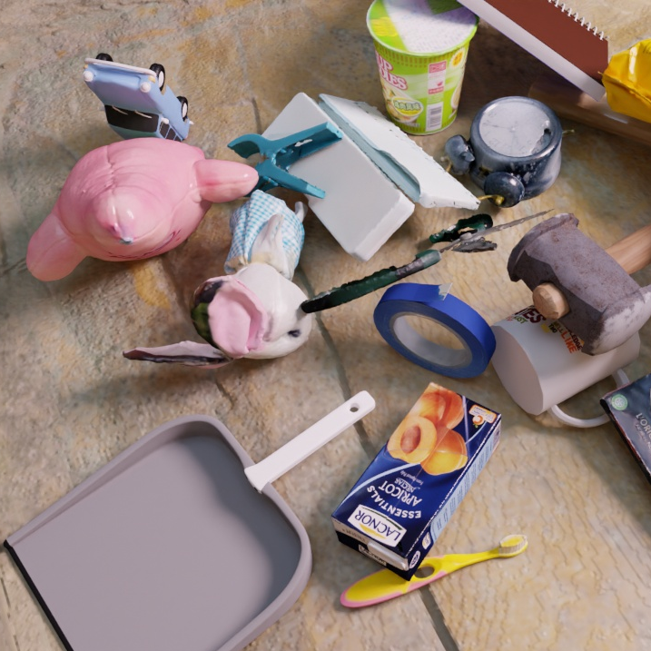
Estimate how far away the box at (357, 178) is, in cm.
73.0
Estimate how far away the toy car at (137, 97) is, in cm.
71.7
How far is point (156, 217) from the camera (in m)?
0.604
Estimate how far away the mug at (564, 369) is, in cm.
63.4
